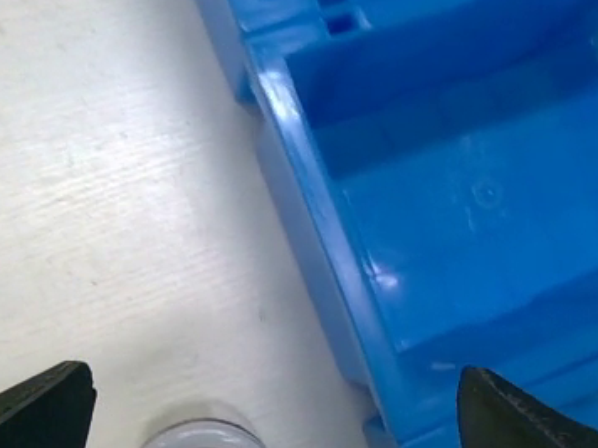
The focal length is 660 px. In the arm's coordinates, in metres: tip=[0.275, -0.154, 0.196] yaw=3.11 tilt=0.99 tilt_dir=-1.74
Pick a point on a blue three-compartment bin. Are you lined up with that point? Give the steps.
Blue three-compartment bin: pixel (514, 190)
Where the gripper would land if lowered straight down: (214, 374)
Offset right in the picture ≈ 0.162 m
Offset up in the picture ≈ 0.100 m
Picture right, in the arm's axes = (cos(yaw), sin(yaw)) = (cos(3.11), sin(3.11)) = (-1.000, 0.032)
Picture up, in the arm's axes = (-sin(yaw), cos(yaw)) = (-0.032, -1.000)
Move = offset right · picture right + offset up · picture up = 0.162 · (-1.000, 0.032) + 0.100 · (-0.032, -1.000) = (-0.165, -0.095) m
Target = tip + move = (0.275, -0.154) + (-0.165, -0.095) = (0.110, -0.249) m
Distance to move = √((-0.165)² + (-0.095)²) = 0.190 m
Lined up (within 0.02 m)? 0.190 ≥ 0.02, so no
